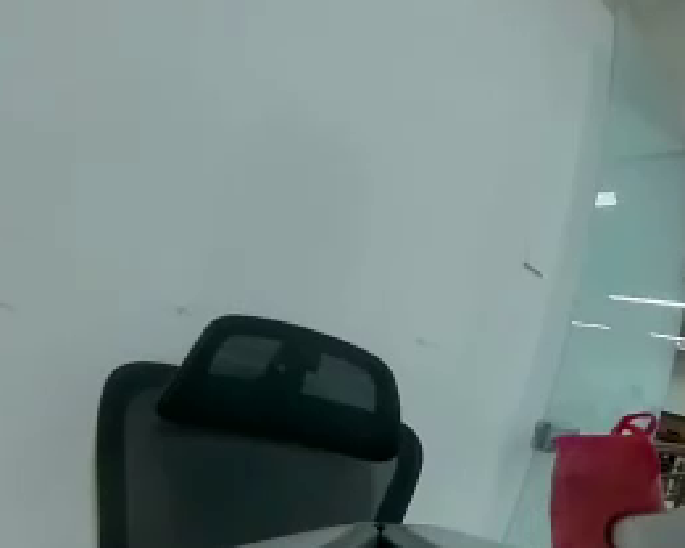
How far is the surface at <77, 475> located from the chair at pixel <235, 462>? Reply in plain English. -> Straight line: 0.265 meters.
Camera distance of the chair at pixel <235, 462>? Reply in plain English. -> The chair at pixel <235, 462> sits about 0.553 meters away.
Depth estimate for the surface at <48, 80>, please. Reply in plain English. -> I'd say 0.544 meters.
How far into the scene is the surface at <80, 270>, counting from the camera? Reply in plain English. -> I'd estimate 0.564 meters.
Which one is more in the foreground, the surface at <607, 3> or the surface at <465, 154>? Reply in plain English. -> Pretty sure it's the surface at <465, 154>.
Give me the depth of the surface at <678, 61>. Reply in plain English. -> 1.424 meters or so.
